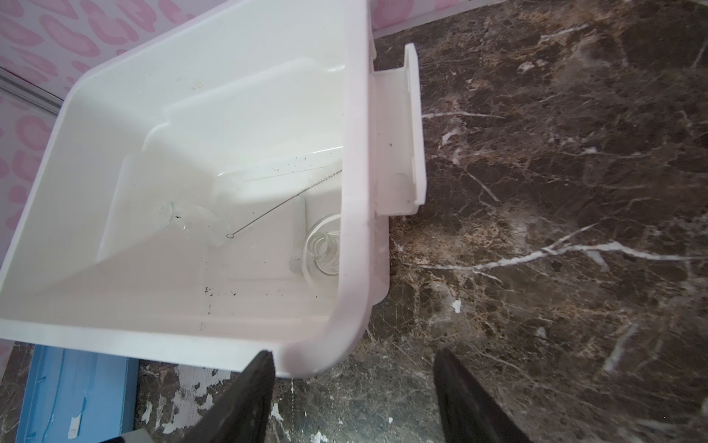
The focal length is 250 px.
Question: dist the bin near (356, 153) to point (463, 254), in centimetres? Answer in JSON.
Answer: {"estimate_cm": 18.2}

Question: Which is the far one, the bin near (356, 153) or point (259, 389)? Answer in JSON.
Answer: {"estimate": "bin near (356, 153)"}

Question: Taking depth into account, what's the distance between point (483, 134) and point (259, 389), in centimetres? Answer in JSON.
Answer: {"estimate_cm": 29.4}

Question: What's the depth of point (483, 134) in this frame, in centimetres? Answer in JSON.
Answer: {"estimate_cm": 27.1}

Question: Which sits in front relative to the camera, point (463, 254) or point (255, 222)? Answer in JSON.
Answer: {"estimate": "point (463, 254)"}

Question: how far away is point (259, 373) from the camera in this shot
Answer in centimetres. Answer in JSON.
Answer: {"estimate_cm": 8.1}

Question: Distance of point (313, 367) relative to point (259, 373), in centimetres? Answer in JSON.
Answer: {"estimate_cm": 2.4}

Question: Which of point (313, 367) and point (350, 394) is at the greater distance from the camera? Answer in JSON.
Answer: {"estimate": "point (350, 394)"}

